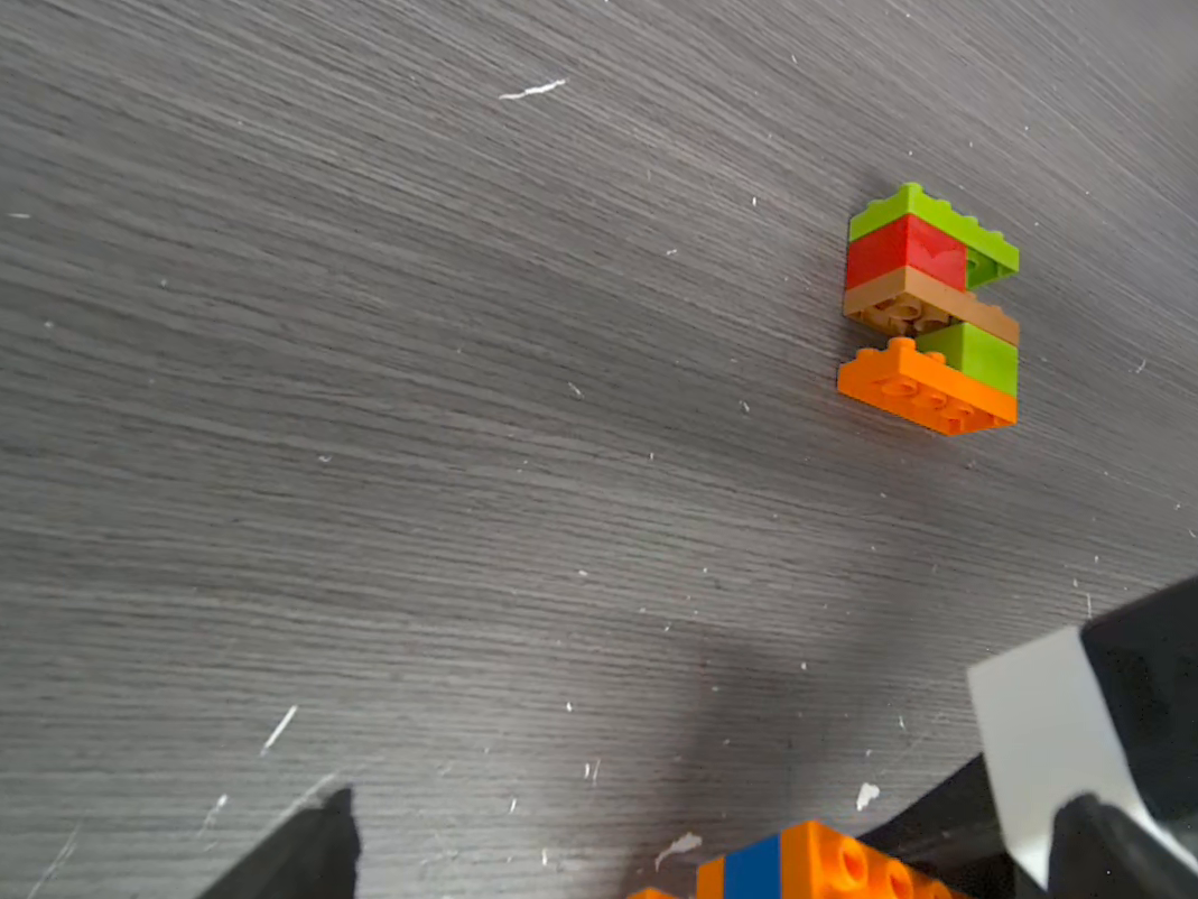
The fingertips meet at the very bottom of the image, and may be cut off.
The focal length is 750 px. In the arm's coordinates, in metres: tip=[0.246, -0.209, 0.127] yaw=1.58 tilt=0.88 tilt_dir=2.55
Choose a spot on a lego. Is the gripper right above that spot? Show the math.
Lego: pixel (900, 380)
Going straight down, the gripper lands at: (436, 735)
Gap right in the image: about 0.145 m
Gap up in the image: about 0.102 m
Image right, in the arm's axes = (cos(yaw), sin(yaw)) = (cos(1.58), sin(1.58)) = (-0.009, 1.000)
Image up, in the arm's axes = (-sin(yaw), cos(yaw)) = (-1.000, -0.009)
Move = gap right * image right + gap up * image up = 0.145 * (-0.009, 1.000) + 0.102 * (-1.000, -0.009) = (-0.103, 0.144) m
Goal = tip + move = (0.246, -0.209) + (-0.103, 0.144) = (0.143, -0.065) m
Length of the move = sqrt((-0.103)^2 + 0.144^2) = 0.177 m
Lined up (within 0.02 m)? 0.177 >= 0.02, so no
